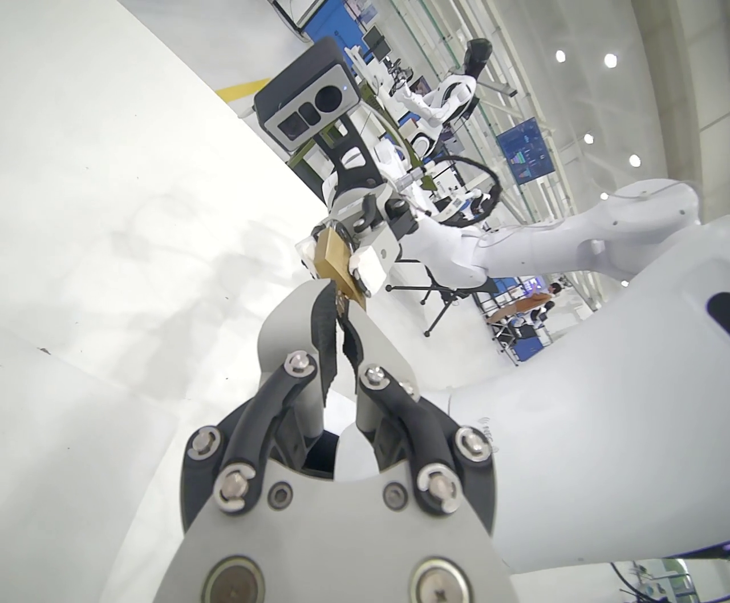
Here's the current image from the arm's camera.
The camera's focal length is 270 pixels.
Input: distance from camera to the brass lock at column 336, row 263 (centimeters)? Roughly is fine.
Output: 14 cm.
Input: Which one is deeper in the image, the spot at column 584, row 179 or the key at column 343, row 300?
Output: The spot at column 584, row 179.
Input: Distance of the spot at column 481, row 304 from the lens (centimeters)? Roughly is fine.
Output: 500 cm.
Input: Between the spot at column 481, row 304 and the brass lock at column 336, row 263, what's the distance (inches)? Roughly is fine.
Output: 216 in.
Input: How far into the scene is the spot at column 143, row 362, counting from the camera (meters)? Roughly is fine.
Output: 0.23 m.
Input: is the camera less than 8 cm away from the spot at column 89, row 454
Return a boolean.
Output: False
